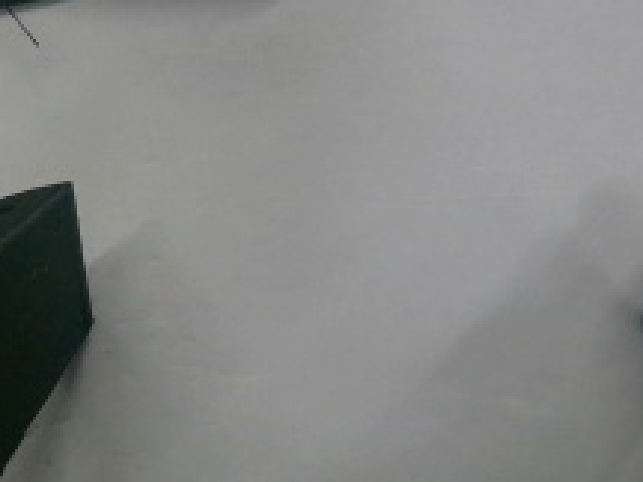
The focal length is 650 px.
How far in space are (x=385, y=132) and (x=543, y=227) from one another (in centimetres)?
3.2

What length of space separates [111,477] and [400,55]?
8.8cm

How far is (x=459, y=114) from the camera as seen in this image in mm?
118

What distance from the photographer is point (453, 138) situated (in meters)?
0.12

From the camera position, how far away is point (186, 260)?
0.346ft

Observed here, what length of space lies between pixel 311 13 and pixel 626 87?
2.44 inches

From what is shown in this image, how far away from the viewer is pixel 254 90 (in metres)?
0.12

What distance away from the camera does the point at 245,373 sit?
0.322 feet

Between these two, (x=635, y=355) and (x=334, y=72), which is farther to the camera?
(x=334, y=72)

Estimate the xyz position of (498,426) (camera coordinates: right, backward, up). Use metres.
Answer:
(0.026, -0.095, -0.027)

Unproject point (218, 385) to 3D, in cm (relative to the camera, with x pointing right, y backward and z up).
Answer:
(-1.5, -9.7, -2.2)

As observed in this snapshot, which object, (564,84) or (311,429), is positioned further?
(564,84)

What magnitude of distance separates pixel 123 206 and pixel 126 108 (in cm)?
2.0

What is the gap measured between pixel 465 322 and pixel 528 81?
1.96 inches

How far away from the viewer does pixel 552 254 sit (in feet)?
0.35

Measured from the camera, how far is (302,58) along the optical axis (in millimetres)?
122

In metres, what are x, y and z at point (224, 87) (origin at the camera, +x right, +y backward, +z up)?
(-0.018, -0.119, 0.028)

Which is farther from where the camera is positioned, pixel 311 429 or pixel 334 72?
pixel 334 72

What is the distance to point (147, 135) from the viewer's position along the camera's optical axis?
4.53 inches

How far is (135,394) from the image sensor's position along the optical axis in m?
0.10

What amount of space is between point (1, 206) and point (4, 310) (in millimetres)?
17
